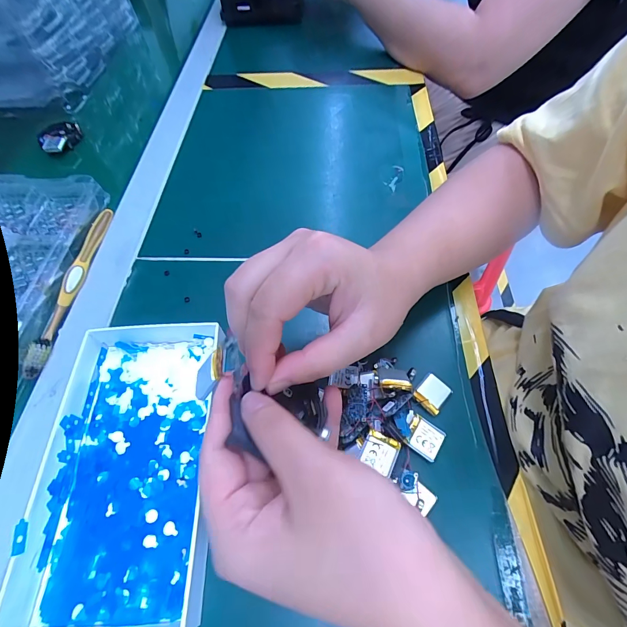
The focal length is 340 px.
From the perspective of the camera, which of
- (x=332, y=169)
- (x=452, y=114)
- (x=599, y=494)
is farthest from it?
(x=452, y=114)

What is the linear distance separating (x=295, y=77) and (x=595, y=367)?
0.485 meters

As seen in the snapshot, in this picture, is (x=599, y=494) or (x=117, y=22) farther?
(x=117, y=22)

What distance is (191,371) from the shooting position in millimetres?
252

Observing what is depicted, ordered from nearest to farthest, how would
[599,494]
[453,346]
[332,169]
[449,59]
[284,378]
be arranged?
[284,378], [599,494], [453,346], [332,169], [449,59]

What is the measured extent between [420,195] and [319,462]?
0.305 m

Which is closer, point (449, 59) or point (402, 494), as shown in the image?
point (402, 494)

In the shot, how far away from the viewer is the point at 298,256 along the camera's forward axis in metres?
0.163

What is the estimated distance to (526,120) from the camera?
263 millimetres

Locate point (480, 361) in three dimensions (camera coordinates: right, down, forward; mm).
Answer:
(125, 36, 256)

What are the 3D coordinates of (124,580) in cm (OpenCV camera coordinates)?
(-10.8, 15.2, 19.5)

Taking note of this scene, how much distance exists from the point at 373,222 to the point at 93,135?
448 mm

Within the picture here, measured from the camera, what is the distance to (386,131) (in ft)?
1.338

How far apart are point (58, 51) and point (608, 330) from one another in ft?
2.154

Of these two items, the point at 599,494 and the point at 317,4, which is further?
the point at 317,4

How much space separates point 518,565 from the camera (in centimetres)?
19.5

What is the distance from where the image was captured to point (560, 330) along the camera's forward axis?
0.755 feet

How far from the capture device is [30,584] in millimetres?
189

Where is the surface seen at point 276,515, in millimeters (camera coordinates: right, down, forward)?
(-14, 79, 134)

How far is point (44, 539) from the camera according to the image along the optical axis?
7.93 inches

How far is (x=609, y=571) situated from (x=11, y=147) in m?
0.797

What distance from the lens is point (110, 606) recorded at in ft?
0.620

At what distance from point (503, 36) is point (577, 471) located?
1.522 ft
